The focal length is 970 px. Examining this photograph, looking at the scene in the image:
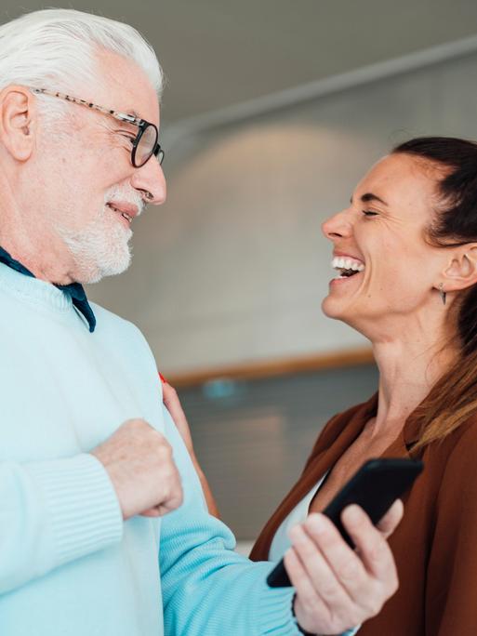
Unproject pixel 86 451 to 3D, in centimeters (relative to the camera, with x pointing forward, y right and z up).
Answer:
(117, -18, -16)

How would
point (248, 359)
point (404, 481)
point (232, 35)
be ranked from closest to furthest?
point (404, 481) < point (232, 35) < point (248, 359)

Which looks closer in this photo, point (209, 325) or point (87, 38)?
point (87, 38)

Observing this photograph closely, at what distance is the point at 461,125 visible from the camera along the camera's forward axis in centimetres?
454

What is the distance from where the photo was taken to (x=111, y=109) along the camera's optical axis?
1285 mm

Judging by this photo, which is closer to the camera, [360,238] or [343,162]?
[360,238]

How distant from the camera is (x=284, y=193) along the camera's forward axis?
16.8 ft

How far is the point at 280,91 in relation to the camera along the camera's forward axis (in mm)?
5012

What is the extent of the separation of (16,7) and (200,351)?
210 cm

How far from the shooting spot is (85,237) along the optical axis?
1.27 meters

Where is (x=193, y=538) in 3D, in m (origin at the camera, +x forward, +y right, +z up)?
(1.35, -0.06, -0.31)

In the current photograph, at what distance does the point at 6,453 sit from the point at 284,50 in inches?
145

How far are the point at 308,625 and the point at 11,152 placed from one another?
695mm

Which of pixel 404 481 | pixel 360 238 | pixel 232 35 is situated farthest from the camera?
pixel 232 35

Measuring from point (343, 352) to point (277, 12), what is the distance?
1.65m

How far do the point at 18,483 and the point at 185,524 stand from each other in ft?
1.32

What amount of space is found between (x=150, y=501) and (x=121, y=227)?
16.1 inches

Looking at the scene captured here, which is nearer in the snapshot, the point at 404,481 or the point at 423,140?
the point at 404,481

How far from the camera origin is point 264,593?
1.18m

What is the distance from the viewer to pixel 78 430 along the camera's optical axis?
1.18 m

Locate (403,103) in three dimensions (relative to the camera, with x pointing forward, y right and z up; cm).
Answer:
(476, 81, 105)

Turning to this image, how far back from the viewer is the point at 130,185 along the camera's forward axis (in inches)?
51.9

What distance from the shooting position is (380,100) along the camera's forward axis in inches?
190
